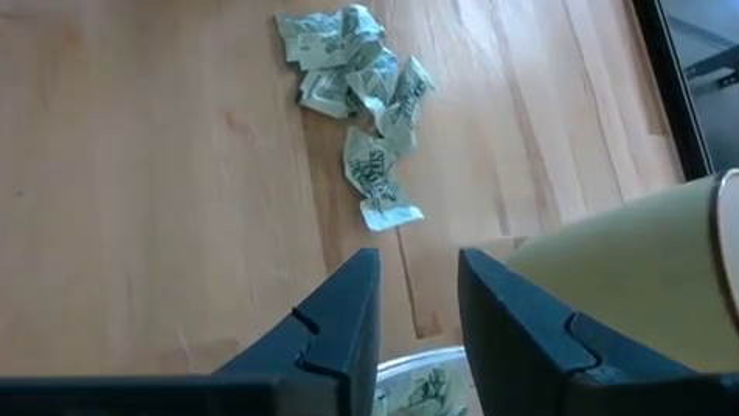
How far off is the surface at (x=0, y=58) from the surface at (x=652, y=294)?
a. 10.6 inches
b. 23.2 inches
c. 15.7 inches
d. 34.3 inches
a.
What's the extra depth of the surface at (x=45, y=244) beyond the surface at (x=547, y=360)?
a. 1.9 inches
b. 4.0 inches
b.
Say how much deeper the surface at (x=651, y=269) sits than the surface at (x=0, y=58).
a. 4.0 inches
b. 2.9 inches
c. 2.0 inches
c.
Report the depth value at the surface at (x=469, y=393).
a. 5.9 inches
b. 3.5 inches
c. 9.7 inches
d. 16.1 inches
c.
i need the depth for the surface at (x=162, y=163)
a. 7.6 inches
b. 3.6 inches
a.
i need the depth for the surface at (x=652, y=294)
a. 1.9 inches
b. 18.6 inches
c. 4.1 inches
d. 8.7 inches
d.
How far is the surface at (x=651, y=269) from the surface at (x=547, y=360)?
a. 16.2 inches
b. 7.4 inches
b.
